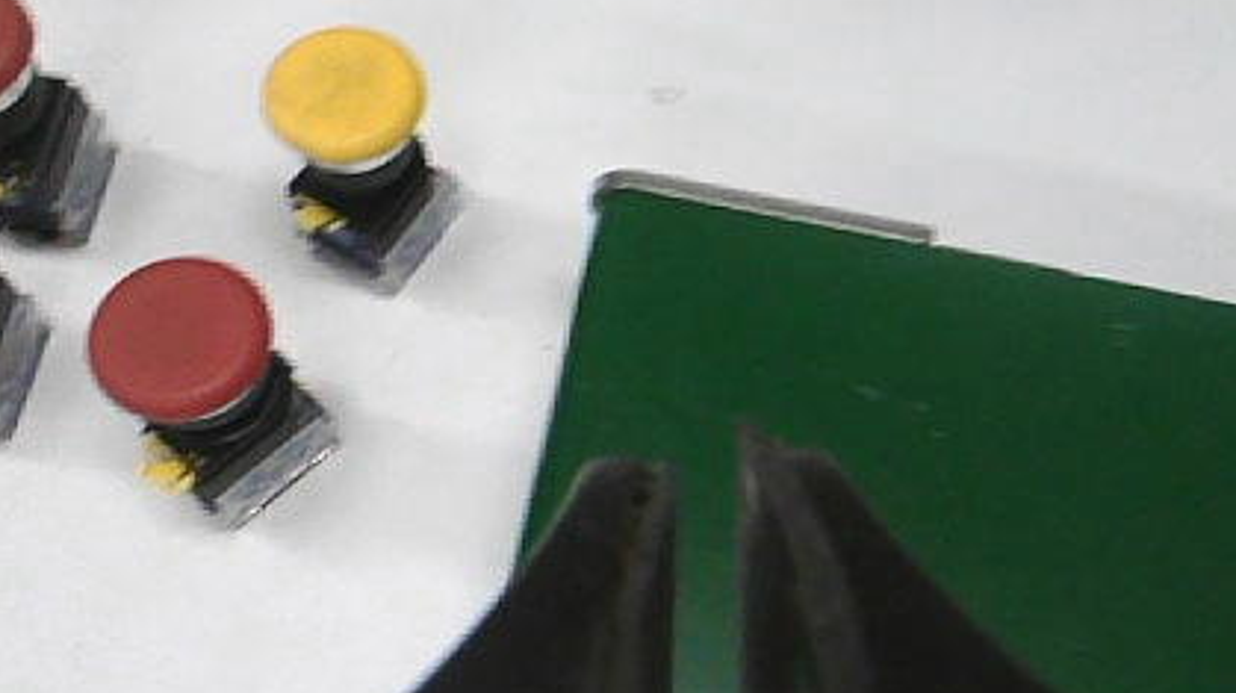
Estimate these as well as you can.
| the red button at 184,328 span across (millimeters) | 37 |
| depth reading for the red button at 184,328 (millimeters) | 310 |
